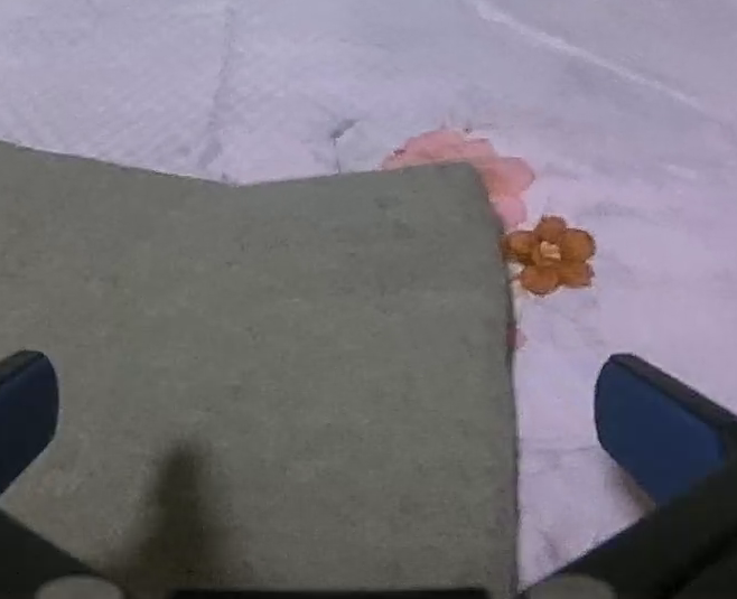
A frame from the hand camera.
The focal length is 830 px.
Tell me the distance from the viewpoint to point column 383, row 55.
I'd estimate 13.2 inches.
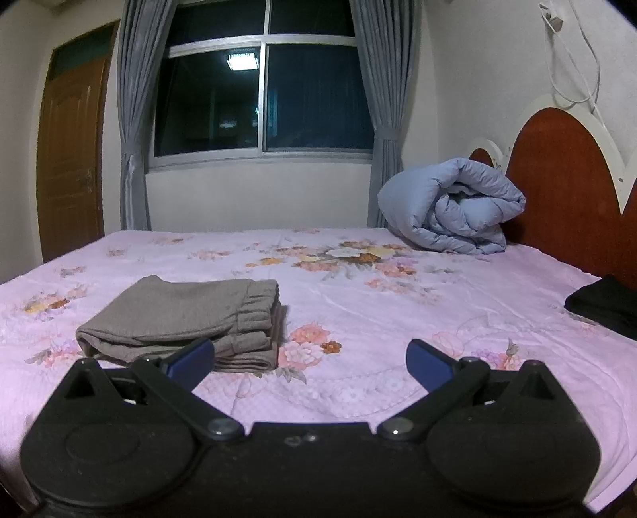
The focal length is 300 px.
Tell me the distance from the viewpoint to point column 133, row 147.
I'd estimate 60.7 inches.
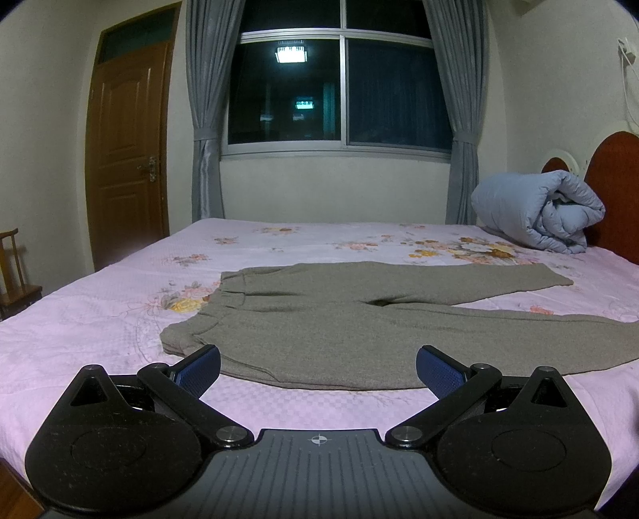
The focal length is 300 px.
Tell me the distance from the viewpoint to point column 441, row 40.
I'd estimate 56.5 inches.
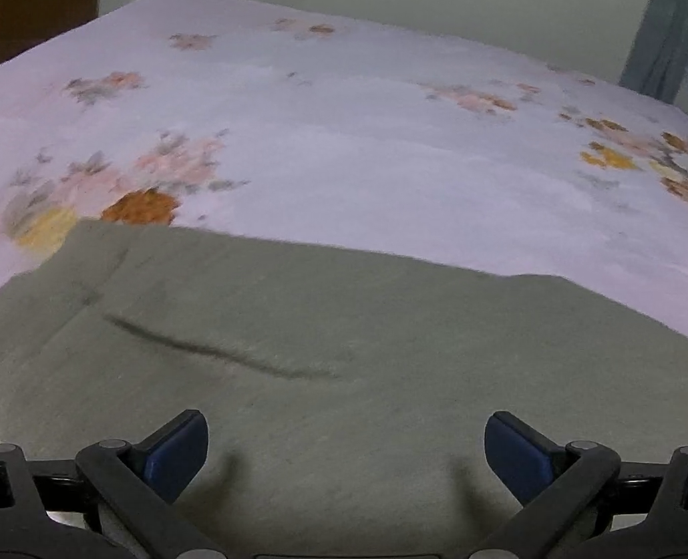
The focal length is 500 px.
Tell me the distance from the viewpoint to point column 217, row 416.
I'd estimate 8.5 inches.
